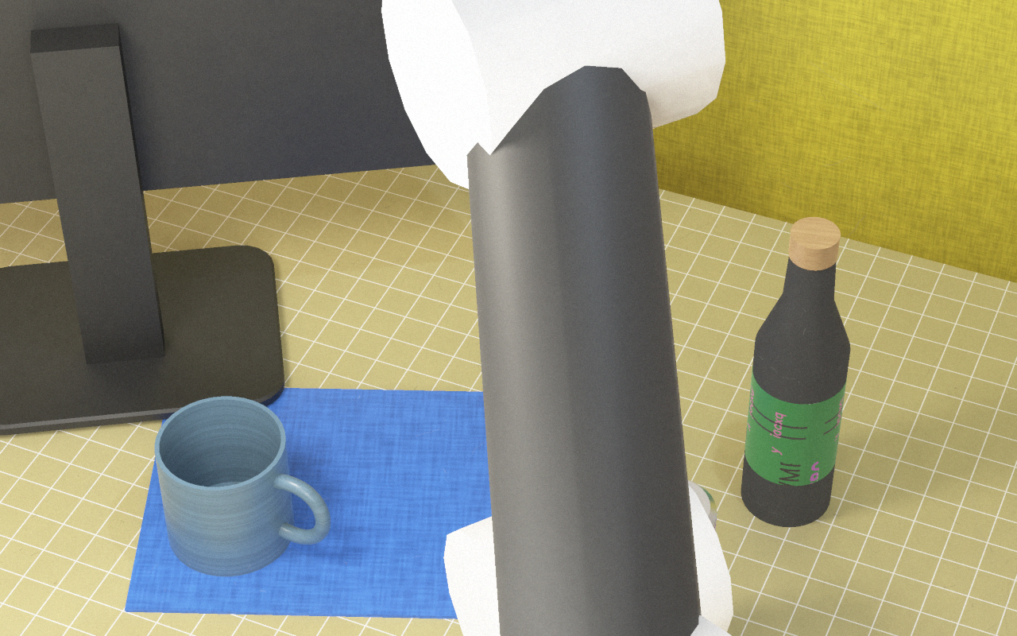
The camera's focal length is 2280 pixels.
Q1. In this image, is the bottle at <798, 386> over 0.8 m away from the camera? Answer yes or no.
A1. Yes

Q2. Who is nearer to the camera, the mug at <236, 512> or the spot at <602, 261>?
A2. spot at <602, 261>

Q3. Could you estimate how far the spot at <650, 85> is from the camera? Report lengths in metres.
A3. 1.01

